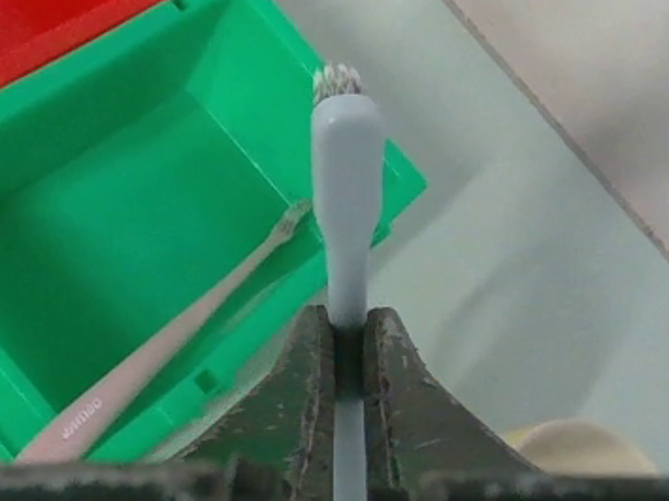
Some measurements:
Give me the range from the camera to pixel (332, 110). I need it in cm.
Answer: 10.5
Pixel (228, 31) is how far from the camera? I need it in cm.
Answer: 33.8
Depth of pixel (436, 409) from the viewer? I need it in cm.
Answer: 9.5
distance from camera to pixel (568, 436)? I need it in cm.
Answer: 25.2
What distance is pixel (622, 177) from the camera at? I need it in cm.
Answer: 49.3
